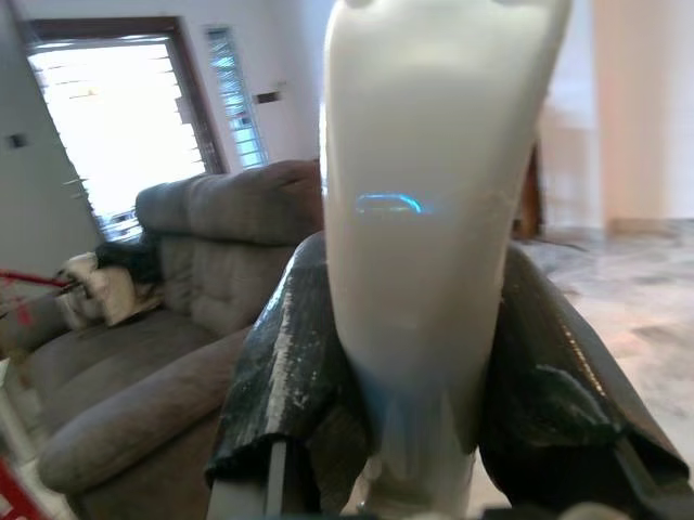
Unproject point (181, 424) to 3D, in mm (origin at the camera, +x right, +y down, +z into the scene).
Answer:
(-341, 356, 900)

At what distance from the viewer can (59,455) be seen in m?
0.827

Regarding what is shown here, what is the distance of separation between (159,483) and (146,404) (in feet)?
0.531

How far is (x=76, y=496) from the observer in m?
0.819

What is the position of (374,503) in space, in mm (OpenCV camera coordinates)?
(5, 43, 74)

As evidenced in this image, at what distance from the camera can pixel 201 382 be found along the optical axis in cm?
95.1

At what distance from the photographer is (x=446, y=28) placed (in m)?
0.061

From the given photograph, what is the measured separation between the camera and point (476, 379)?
61 mm

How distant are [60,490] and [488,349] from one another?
3.360 ft

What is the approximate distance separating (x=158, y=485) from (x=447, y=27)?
1.049m

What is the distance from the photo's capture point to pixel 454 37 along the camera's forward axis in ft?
0.200

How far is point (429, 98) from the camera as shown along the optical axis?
0.063m

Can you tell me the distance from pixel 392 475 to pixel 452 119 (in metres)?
0.056

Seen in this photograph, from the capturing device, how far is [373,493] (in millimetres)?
73

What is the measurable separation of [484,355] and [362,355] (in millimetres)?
17

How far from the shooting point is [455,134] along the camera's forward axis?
0.064m

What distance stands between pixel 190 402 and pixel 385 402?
96.6cm

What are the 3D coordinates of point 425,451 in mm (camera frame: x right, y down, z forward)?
(12, 30, 66)
